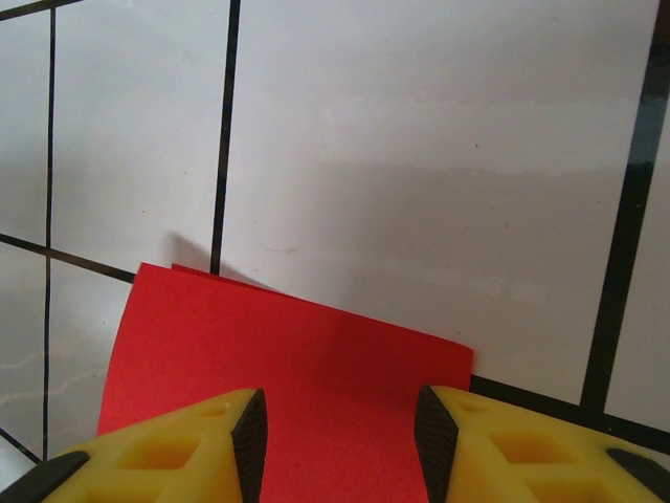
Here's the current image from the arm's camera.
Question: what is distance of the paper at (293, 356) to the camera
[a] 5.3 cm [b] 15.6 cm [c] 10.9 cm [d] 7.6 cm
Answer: c

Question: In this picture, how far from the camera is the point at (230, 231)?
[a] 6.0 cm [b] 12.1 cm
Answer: b

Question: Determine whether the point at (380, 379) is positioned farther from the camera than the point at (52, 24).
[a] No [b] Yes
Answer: a

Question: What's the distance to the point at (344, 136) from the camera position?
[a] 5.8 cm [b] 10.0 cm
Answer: b

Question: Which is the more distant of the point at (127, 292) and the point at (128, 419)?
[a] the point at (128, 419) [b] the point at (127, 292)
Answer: b

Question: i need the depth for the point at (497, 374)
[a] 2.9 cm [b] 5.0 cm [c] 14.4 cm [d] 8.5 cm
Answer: d

